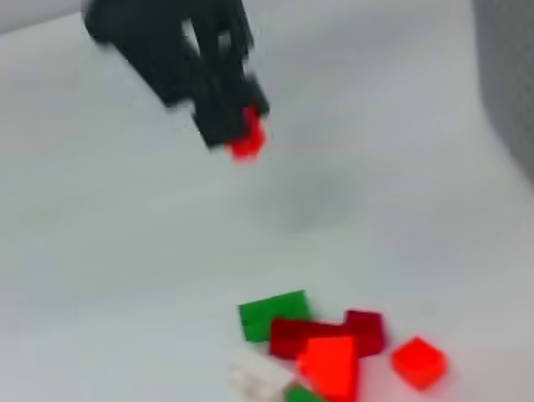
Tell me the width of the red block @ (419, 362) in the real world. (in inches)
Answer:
0.7 inches
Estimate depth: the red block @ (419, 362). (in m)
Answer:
0.357 metres
